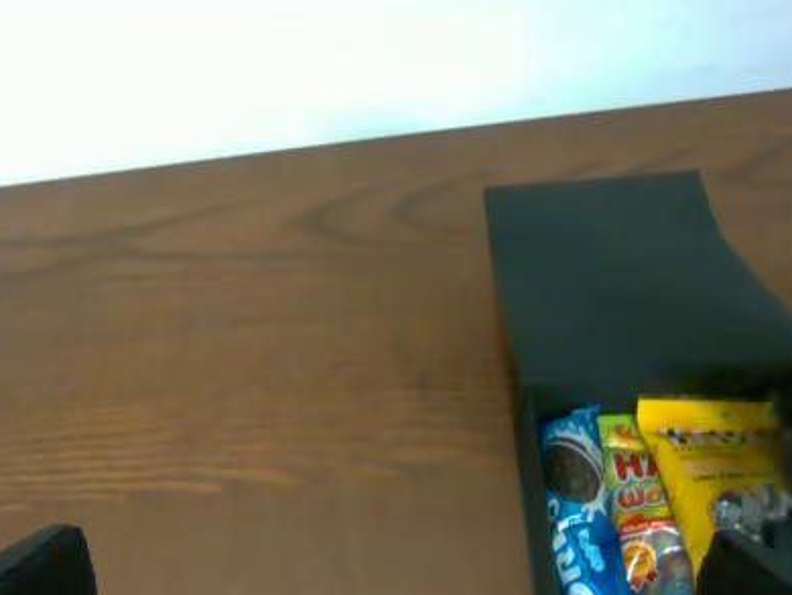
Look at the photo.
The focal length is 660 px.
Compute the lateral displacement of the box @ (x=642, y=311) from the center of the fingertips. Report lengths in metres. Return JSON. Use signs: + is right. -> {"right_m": 0.189}
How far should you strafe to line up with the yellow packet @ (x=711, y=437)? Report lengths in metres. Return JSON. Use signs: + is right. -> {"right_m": 0.219}
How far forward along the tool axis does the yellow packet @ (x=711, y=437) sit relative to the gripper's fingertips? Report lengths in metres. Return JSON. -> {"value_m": 0.296}
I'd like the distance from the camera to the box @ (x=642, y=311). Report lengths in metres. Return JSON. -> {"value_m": 0.490}
